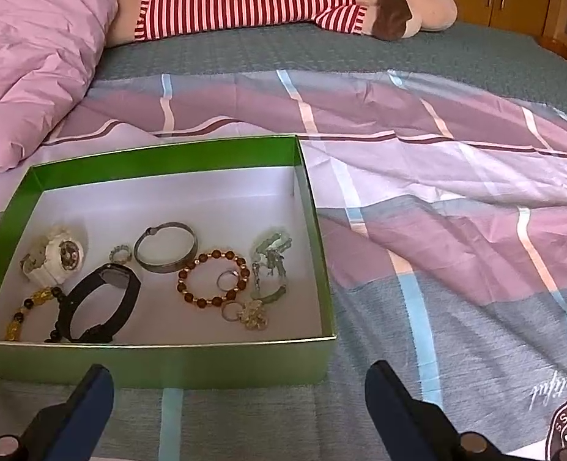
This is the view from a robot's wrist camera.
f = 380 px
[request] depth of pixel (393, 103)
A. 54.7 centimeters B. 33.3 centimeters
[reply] A. 54.7 centimeters
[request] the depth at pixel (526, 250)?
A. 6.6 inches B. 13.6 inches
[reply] B. 13.6 inches
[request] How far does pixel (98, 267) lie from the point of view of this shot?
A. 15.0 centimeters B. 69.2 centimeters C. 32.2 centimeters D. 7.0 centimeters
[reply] C. 32.2 centimeters
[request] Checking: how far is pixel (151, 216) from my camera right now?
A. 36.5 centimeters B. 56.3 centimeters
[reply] A. 36.5 centimeters
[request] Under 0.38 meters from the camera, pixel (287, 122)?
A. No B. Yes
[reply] A. No
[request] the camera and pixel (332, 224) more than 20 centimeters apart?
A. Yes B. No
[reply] A. Yes
